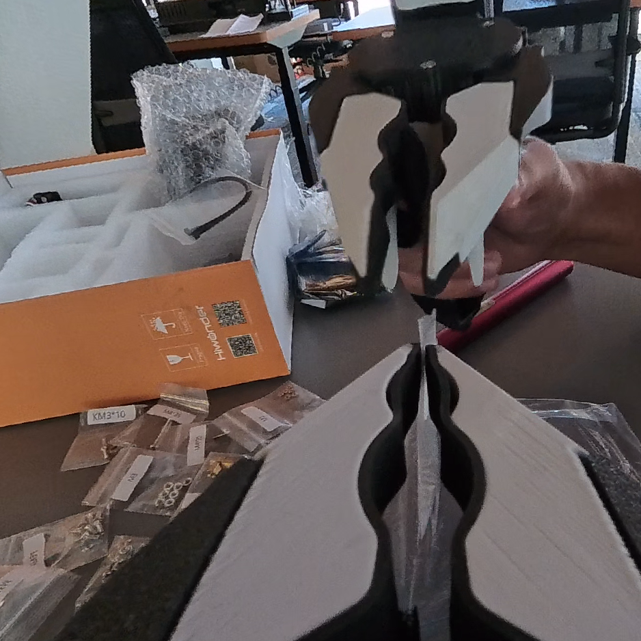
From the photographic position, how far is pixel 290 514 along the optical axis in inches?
3.24

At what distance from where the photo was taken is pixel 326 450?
0.10 metres

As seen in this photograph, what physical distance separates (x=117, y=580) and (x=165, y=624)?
0.44 inches

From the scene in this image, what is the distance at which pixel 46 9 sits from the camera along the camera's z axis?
0.59m

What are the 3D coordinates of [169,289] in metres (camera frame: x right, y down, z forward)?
(-0.084, -0.013, 0.360)

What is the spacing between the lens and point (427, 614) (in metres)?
0.22

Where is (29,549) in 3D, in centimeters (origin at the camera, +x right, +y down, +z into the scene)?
(-14.9, 12.4, 31.1)

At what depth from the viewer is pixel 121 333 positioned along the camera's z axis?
0.38m

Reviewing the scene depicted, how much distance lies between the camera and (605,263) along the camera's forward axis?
0.33m

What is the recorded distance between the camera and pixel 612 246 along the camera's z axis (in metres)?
0.32

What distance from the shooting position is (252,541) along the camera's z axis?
78mm

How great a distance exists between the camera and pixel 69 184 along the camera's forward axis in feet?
2.15

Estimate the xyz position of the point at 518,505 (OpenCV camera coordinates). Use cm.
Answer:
(3.1, 2.9, 7.7)
